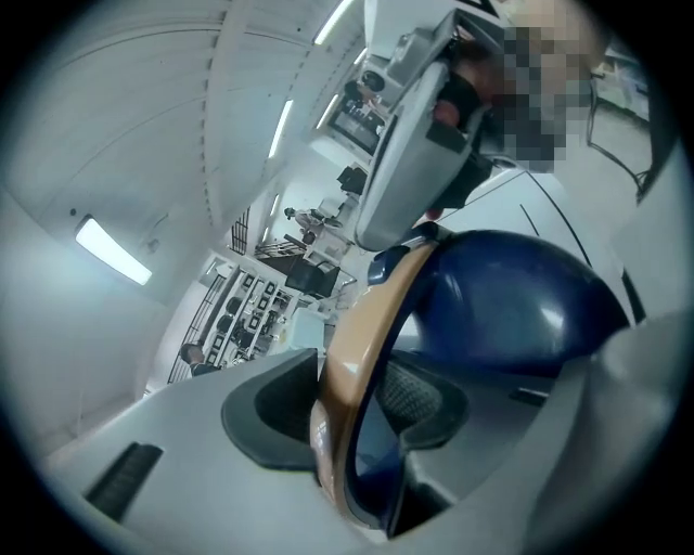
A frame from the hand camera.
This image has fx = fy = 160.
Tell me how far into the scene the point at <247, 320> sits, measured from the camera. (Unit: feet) 8.4 feet, roughly.
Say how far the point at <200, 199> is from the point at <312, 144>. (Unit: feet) 11.6 feet
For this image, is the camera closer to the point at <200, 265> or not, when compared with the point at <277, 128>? Nope
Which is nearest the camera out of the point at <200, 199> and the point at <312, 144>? The point at <200, 199> is in front.
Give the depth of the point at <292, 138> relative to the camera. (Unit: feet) It's 12.3 feet away.
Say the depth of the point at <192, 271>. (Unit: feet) Depth: 8.0 feet.
